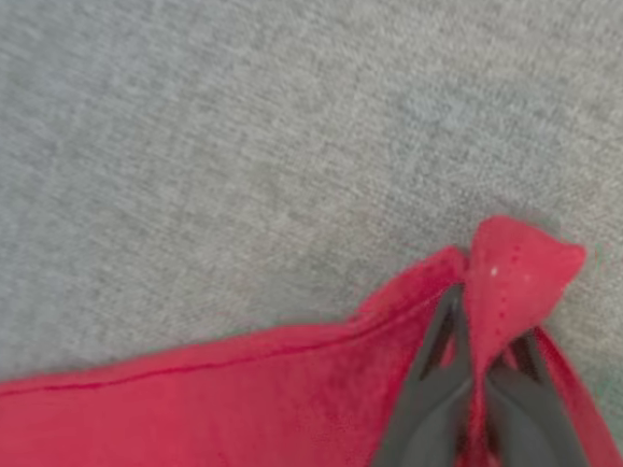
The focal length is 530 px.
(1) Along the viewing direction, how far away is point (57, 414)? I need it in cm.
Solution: About 12.3 centimetres
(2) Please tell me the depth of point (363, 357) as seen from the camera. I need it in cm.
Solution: About 10.0 centimetres
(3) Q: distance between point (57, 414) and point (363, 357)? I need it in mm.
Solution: About 66 millimetres
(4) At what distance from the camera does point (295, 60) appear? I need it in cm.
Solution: About 10.6 centimetres
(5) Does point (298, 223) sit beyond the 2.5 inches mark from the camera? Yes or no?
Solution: Yes
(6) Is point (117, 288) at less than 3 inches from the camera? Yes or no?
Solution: No
